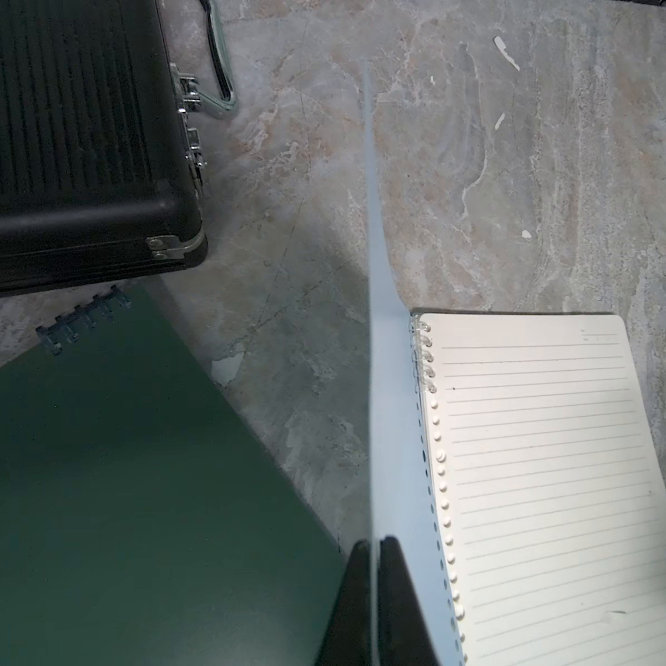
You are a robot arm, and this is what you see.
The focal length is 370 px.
With the dark green notebook seen at (81, 521) and the beige notebook seen at (566, 586) compared, the object at the greater distance from the fingertips is the beige notebook.
On the horizontal axis of the image, the gripper is positioned relative to the black case seen at (25, 156) on the right.
In this shot, the vertical image direction of the beige notebook seen at (566, 586) with respect to the black case seen at (25, 156) is down.
Pushing the beige notebook seen at (566, 586) to the black case seen at (25, 156) moves it, in depth from the camera, closer
